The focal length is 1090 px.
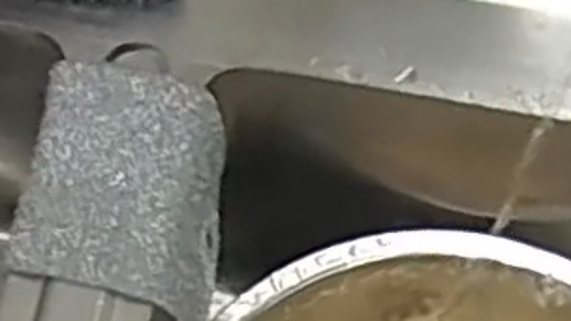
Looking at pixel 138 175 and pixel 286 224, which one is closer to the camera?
pixel 138 175

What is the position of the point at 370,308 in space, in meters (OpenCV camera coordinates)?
(0.040, 0.070, 0.507)

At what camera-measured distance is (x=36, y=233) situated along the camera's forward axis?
0.367m

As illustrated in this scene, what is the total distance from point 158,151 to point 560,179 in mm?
206

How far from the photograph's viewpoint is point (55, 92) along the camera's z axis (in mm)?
397

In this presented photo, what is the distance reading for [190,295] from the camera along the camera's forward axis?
382 mm

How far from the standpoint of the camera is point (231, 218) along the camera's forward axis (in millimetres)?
519

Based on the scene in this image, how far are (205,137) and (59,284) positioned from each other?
80mm

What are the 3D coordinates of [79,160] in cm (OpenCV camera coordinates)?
(-7.2, 0.0, 38.0)

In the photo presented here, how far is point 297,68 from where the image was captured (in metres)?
0.413

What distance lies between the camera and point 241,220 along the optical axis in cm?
51.9

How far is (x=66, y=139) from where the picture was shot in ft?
1.259

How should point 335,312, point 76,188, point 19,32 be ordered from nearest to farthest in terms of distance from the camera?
point 76,188, point 19,32, point 335,312

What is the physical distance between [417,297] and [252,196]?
0.090m

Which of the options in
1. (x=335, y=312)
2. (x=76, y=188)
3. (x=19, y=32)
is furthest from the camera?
(x=335, y=312)

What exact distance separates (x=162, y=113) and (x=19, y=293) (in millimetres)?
83

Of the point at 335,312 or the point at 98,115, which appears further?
the point at 335,312

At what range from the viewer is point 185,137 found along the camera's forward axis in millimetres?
393

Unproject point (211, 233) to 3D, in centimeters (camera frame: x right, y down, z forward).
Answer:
(-2.8, 2.8, 41.1)

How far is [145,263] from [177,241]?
0.016 meters

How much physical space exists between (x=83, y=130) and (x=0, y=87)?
0.271 ft

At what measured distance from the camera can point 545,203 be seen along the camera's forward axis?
50.7 cm
